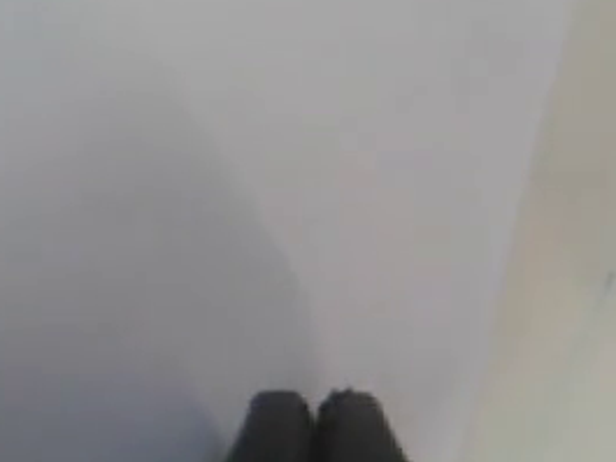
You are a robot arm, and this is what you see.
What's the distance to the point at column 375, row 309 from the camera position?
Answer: 135 mm
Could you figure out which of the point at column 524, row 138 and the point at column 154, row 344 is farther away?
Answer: the point at column 524, row 138
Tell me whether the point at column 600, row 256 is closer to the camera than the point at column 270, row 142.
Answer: no
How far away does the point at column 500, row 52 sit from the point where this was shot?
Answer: 147 mm
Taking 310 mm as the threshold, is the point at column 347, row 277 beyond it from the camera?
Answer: no
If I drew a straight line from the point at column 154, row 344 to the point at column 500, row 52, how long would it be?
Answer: 62 mm
